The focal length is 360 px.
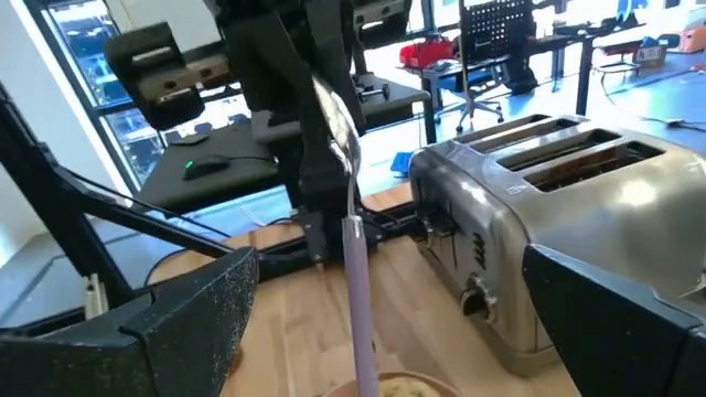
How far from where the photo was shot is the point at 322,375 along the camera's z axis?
43.0cm

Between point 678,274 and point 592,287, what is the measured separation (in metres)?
0.415

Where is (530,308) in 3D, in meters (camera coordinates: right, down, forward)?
(0.165, 0.105, 0.342)

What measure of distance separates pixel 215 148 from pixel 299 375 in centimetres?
95.4

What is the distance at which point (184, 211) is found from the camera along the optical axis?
905mm

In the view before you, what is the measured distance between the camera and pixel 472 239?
1.229ft

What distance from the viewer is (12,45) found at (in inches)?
113.78

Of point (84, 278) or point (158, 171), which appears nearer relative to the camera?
point (84, 278)

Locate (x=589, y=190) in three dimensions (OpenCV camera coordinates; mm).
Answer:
(213, -8, 328)

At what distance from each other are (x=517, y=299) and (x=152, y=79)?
34.0 centimetres

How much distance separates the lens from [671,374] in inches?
2.43

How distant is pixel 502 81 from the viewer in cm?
284.6

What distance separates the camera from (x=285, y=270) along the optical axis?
0.622 m

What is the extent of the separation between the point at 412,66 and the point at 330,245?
8.273ft

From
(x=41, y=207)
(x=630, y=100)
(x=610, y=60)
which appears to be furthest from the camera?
(x=610, y=60)

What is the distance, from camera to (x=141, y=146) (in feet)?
11.735

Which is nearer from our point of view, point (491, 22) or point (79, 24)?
point (491, 22)
